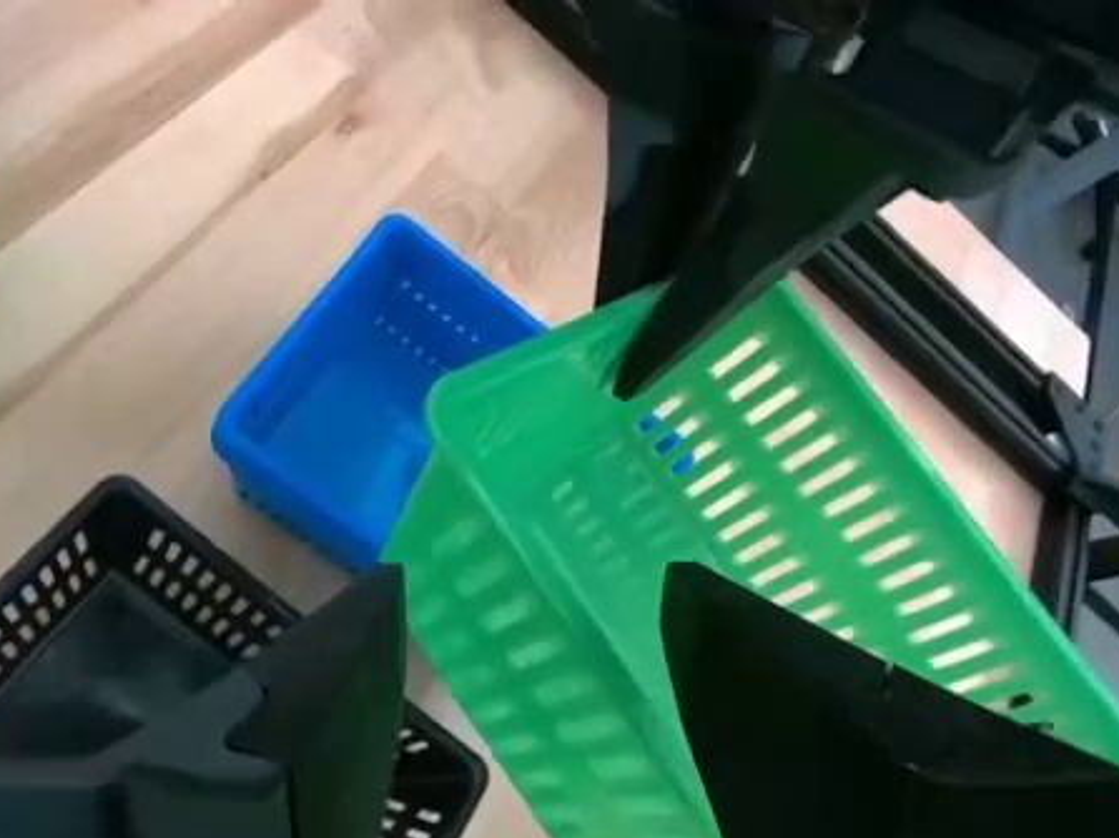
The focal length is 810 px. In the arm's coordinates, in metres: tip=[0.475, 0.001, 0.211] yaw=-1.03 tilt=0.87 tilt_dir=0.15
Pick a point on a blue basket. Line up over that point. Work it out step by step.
Blue basket: pixel (319, 437)
Going straight down, the gripper lands at: (226, 731)
Error right in the picture ~ 0.022 m
Error up in the picture ~ 0.112 m
Picture right, in the arm's axes = (cos(yaw), sin(yaw)) = (cos(-1.03), sin(-1.03)) = (0.515, -0.857)
Picture up, in the arm's axes = (-sin(yaw), cos(yaw)) = (0.857, 0.515)
Move = error right * picture right + error up * picture up = 0.022 * (0.515, -0.857) + 0.112 * (0.857, 0.515) = (0.107, 0.039) m
Goal = tip + move = (0.475, 0.001) + (0.107, 0.039) = (0.582, 0.040) m
Length of the move = sqrt(0.107**2 + 0.039**2) = 0.114 m
Lined up to begin with (within 0.02 m)? 0.114 >= 0.02, so no
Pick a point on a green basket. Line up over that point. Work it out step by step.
Green basket: pixel (756, 475)
Going straight down, the gripper lands at: (226, 731)
Error right in the picture ~ 0.094 m
Error up in the picture ~ 0.051 m
Picture right, in the arm's axes = (cos(yaw), sin(yaw)) = (cos(-1.03), sin(-1.03)) = (0.515, -0.857)
Picture up, in the arm's axes = (-sin(yaw), cos(yaw)) = (0.857, 0.515)
Move = error right * picture right + error up * picture up = 0.094 * (0.515, -0.857) + 0.051 * (0.857, 0.515) = (0.092, -0.054) m
Goal = tip + move = (0.475, 0.001) + (0.092, -0.054) = (0.567, -0.053) m
Length of the move = sqrt(0.092**2 + (-0.054)**2) = 0.107 m
Lined up to begin with (within 0.02 m)? 0.107 >= 0.02, so no
